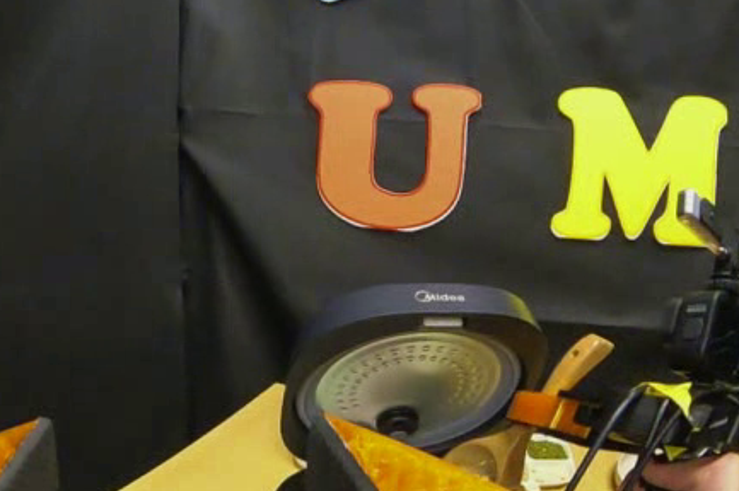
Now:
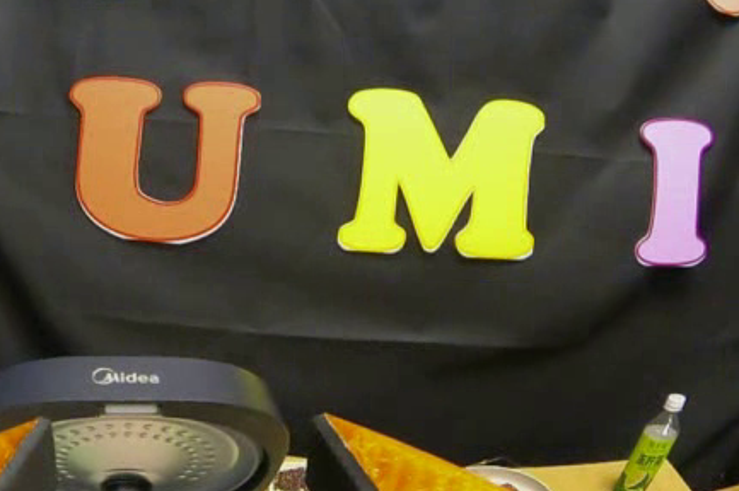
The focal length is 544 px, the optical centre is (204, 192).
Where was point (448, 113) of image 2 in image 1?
[644, 109]
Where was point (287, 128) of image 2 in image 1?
[506, 125]
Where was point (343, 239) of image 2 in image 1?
[556, 227]
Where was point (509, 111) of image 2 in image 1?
[697, 106]
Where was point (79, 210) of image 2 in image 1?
[319, 201]
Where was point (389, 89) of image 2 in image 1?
[593, 88]
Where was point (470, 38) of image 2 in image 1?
[657, 39]
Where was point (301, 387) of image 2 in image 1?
hidden
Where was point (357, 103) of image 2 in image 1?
[566, 101]
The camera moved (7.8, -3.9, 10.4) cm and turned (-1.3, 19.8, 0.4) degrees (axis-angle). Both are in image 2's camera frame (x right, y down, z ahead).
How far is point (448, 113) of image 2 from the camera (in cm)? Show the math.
In image 1: (644, 109)
Lens distortion: too large to triangulate
Depth ≈ 78.4 cm
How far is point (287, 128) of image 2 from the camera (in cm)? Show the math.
In image 1: (506, 125)
Lens distortion: too large to triangulate
Depth ≈ 83.1 cm
